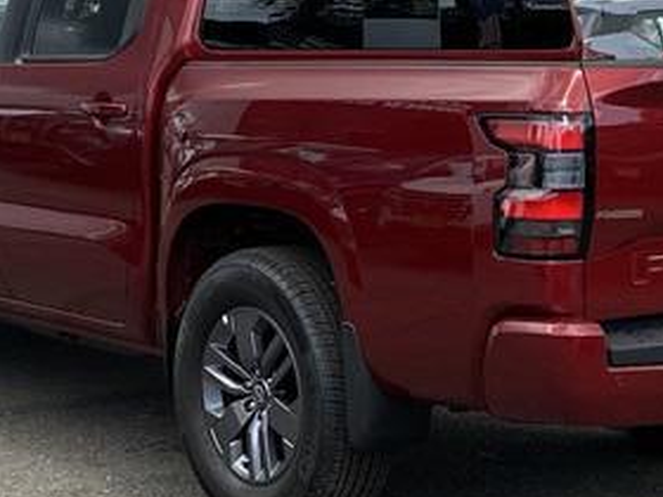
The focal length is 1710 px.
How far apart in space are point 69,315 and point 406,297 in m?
1.75

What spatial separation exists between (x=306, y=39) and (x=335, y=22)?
148 mm

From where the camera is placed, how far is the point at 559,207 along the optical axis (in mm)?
4127

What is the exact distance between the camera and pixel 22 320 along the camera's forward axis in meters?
6.12

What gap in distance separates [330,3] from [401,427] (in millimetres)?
1641

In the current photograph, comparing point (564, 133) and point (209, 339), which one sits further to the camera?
point (209, 339)

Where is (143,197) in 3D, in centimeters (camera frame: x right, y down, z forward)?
(-58, -16, 535)

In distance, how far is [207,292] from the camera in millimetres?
5041

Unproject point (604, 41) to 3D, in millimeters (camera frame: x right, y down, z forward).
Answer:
(1630, -1235, 10133)

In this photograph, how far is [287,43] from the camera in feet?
18.0

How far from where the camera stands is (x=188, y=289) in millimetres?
5342

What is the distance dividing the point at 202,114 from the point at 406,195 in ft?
3.00

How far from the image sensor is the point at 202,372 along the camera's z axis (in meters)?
5.13

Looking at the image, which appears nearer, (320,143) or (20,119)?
(320,143)

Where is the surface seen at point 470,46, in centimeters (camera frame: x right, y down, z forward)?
(49, -72, 603)

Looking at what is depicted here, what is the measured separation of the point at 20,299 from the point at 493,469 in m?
1.76

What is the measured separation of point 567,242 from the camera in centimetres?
414

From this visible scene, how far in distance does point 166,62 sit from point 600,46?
16.5 ft

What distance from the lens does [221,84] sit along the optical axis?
5080 mm

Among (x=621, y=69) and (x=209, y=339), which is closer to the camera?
(x=621, y=69)

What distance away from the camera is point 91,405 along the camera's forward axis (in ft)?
21.9
